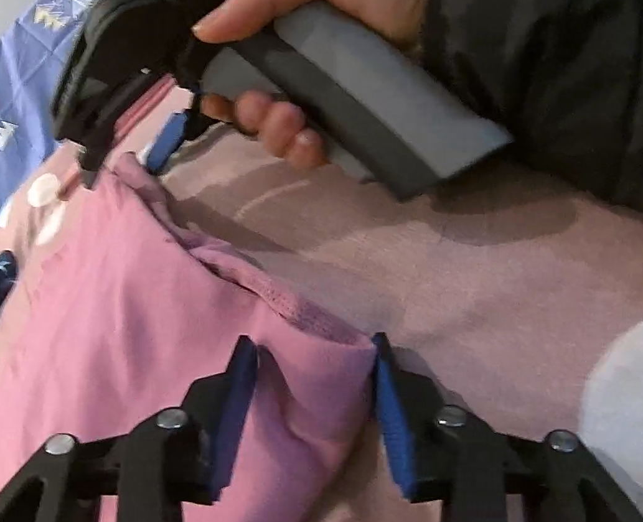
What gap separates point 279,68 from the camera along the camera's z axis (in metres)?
0.12

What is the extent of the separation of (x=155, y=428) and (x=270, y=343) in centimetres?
5.5

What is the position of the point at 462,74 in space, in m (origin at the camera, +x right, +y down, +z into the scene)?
(0.040, -0.052, 0.094)

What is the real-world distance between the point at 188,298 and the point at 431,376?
0.10 metres

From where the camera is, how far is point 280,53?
0.390 ft

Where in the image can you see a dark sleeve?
(629,81)

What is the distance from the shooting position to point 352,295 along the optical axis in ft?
0.42

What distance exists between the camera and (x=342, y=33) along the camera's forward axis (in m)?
0.11

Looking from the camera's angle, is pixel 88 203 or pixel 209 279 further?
pixel 88 203

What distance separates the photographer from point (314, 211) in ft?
0.50

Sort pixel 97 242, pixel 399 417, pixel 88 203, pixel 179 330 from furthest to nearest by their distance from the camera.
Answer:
pixel 88 203
pixel 97 242
pixel 179 330
pixel 399 417

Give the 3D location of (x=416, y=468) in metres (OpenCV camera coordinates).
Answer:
(0.019, 0.042, 0.068)

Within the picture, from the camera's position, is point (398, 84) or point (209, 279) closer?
point (398, 84)

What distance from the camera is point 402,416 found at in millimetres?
83

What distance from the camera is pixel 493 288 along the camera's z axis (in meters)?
0.11

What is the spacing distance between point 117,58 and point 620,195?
0.18m

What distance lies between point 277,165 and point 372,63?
0.08 m

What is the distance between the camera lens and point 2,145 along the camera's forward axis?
0.74m
